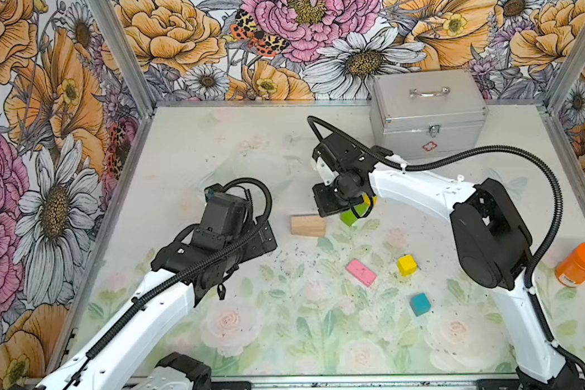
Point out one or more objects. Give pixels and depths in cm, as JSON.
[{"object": "pink rectangular block", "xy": [366, 276], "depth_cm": 90.6}, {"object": "natural wood block", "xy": [298, 224], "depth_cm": 94.9}, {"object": "teal cube", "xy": [420, 303], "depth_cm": 86.8}, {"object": "orange cup", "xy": [579, 265], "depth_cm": 83.1}]
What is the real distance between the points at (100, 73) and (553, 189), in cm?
100.5
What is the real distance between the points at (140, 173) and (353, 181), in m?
0.641
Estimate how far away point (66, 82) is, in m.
0.907
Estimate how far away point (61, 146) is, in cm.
89.0
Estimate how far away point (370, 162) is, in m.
0.726
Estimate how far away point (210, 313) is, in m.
0.863
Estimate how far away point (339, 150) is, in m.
0.796
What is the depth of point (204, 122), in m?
1.217
